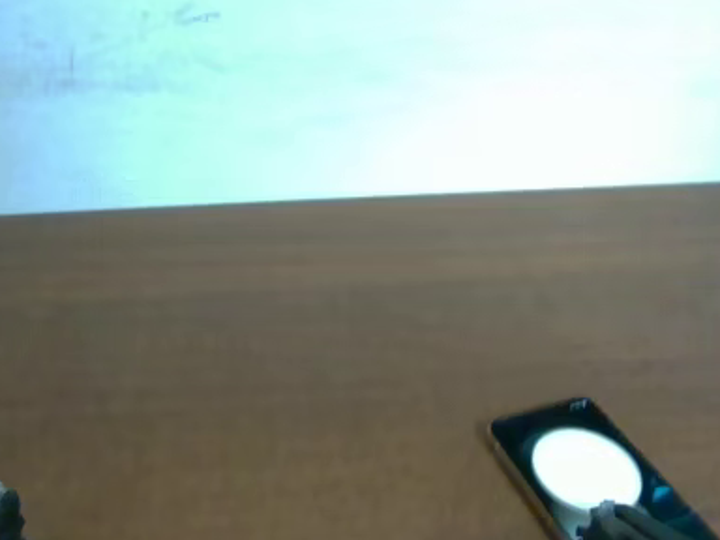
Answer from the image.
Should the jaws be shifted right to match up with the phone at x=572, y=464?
Yes.
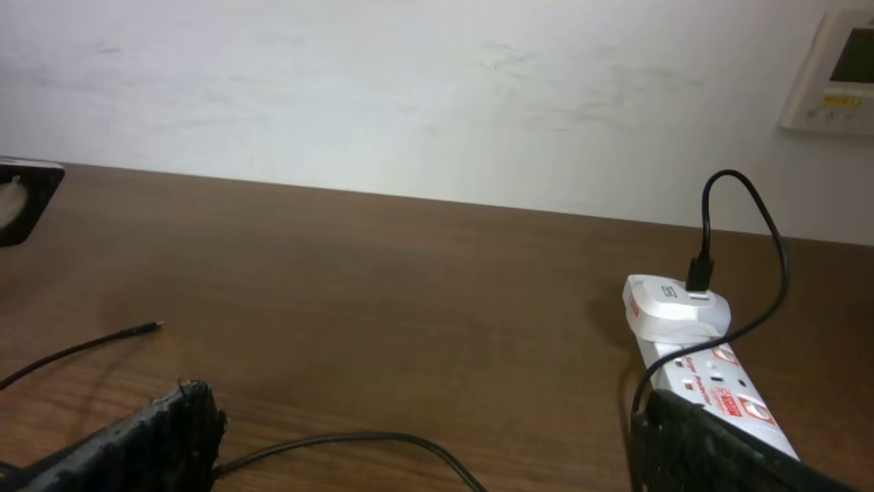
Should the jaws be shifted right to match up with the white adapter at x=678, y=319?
Yes.
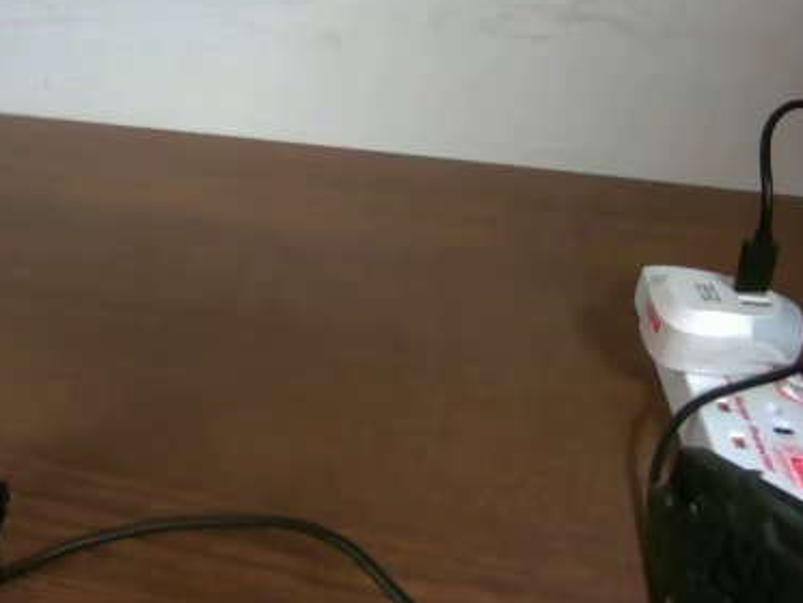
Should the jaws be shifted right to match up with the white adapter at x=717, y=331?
Yes.
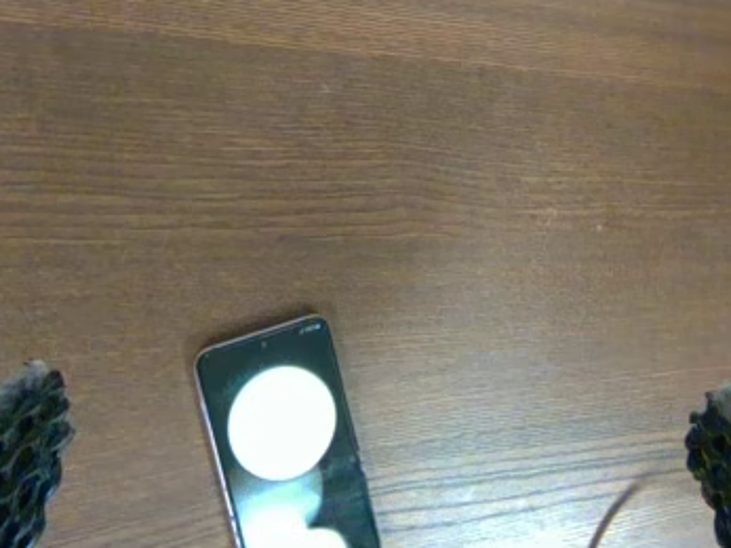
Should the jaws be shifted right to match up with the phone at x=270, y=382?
No.
